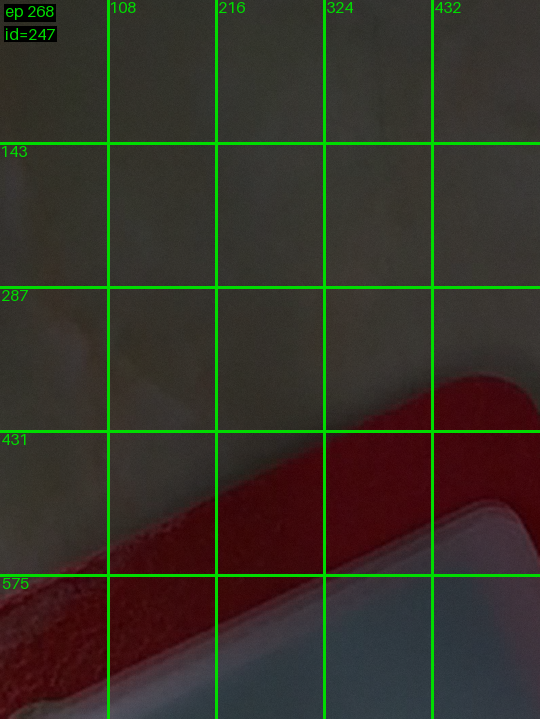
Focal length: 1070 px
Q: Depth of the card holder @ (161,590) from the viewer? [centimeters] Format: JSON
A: {"estimate_cm": 10.3}
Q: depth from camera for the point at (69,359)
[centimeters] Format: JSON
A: {"estimate_cm": 10.2}
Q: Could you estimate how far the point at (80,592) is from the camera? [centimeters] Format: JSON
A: {"estimate_cm": 10.3}
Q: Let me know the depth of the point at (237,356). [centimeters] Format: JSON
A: {"estimate_cm": 10.2}
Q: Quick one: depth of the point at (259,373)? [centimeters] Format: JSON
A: {"estimate_cm": 10.2}
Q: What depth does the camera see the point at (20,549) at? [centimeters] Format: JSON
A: {"estimate_cm": 10.4}
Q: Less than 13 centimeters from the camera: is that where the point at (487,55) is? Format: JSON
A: {"estimate": true}
